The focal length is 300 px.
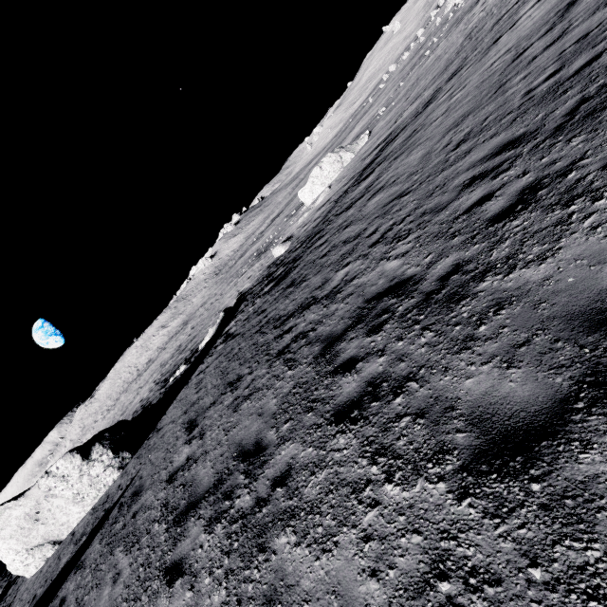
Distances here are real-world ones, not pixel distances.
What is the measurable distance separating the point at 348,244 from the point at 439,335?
295 inches

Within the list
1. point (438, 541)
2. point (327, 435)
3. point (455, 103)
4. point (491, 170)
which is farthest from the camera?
point (455, 103)

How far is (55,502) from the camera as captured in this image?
37.5ft

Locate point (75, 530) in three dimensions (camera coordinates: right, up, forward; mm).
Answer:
(-8437, -8402, 11227)

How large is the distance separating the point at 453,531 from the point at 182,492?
19.9 feet

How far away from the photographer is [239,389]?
8.64 metres

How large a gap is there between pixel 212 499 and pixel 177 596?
4.30ft

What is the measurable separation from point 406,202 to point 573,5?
8.52 meters

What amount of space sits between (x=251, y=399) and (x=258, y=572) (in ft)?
13.3

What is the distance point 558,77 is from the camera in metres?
7.16

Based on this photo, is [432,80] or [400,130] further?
[432,80]

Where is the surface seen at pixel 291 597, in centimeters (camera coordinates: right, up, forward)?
(-12, -287, 296)

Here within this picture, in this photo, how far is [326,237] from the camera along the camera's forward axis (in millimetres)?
14961

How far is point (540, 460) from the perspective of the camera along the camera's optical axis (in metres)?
2.27

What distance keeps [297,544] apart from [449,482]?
188cm

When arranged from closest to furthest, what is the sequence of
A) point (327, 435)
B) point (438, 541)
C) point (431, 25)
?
point (438, 541) < point (327, 435) < point (431, 25)

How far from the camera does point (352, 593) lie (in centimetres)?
258

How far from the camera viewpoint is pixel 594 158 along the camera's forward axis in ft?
14.0

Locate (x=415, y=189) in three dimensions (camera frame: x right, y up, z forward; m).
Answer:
(3.55, 3.61, 9.58)

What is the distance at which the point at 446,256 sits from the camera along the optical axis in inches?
216

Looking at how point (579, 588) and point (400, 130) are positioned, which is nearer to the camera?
point (579, 588)

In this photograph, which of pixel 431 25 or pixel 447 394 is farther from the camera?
pixel 431 25

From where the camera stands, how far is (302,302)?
1038 centimetres
